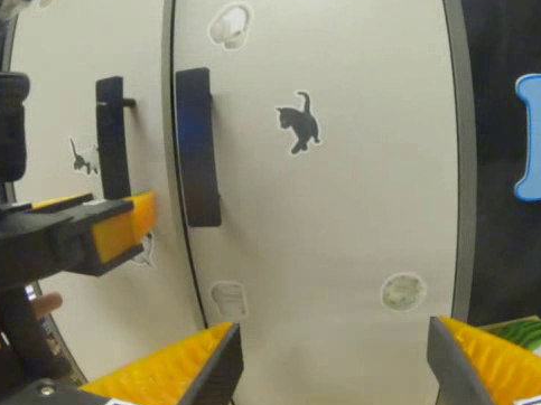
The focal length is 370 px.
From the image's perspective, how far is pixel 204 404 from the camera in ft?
0.334

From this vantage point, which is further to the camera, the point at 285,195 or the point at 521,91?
the point at 521,91

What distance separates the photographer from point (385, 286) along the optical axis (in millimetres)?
323

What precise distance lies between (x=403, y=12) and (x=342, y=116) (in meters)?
0.124

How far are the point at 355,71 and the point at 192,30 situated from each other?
0.532 ft

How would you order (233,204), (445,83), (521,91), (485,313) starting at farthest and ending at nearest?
1. (485,313)
2. (521,91)
3. (233,204)
4. (445,83)

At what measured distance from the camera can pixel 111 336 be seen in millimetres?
397

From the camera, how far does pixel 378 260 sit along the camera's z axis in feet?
1.043

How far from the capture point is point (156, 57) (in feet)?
0.992

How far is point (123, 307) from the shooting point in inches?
14.90

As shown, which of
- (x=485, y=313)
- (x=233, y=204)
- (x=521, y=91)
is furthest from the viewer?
(x=485, y=313)

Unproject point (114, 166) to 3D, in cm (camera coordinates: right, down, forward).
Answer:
(-14.3, -3.5, 30.4)

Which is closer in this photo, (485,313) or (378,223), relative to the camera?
(378,223)

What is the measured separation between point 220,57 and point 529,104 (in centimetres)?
65.0

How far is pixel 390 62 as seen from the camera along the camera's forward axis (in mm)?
273

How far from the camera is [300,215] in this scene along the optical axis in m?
0.322

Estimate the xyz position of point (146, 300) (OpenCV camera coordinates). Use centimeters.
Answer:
(-14.0, 12.3, 36.7)

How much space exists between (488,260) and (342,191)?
1.951 feet

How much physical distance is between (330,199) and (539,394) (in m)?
0.255

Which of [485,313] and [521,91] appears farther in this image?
[485,313]

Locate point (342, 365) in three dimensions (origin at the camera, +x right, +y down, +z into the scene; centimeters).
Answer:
(7.2, 20.8, 35.7)

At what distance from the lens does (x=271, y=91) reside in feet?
0.985

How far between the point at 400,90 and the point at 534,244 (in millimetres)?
664
